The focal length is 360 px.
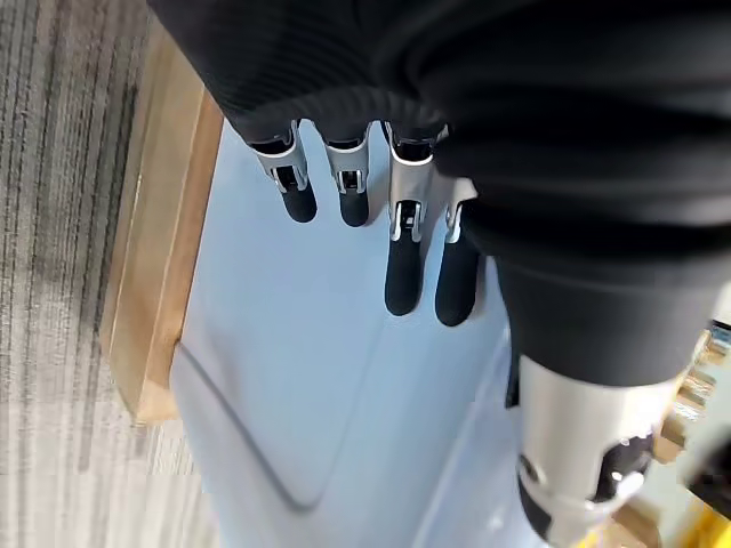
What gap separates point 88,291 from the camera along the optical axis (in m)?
0.465

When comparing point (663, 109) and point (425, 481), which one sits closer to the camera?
point (663, 109)

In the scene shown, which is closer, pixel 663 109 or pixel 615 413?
pixel 663 109

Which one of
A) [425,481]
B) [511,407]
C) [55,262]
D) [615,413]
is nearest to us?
[615,413]

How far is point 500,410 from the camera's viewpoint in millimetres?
131

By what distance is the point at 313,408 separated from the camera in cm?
20.9

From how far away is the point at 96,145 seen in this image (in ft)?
1.359

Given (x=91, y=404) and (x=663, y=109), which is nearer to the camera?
(x=663, y=109)

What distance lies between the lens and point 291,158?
0.133 meters

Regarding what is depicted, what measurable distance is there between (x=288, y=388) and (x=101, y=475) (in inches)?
22.44

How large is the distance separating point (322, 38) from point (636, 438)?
9.2 centimetres

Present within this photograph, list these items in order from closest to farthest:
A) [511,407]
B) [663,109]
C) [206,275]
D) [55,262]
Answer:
[663,109], [511,407], [206,275], [55,262]

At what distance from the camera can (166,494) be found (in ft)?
2.225

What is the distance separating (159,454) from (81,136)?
1.701ft

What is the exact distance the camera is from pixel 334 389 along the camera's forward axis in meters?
0.198

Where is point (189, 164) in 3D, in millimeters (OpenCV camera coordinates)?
(-154, -108, 300)

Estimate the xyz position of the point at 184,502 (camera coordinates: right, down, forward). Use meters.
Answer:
(-0.376, 0.415, 0.714)

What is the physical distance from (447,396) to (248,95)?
124mm

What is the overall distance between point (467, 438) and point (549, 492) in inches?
2.48

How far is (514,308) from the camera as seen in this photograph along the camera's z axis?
6.9 centimetres

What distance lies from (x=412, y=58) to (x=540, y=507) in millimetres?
94

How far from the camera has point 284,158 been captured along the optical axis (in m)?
0.131

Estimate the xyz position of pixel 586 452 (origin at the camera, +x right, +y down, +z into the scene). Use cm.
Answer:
(4.2, 3.1, 7.1)
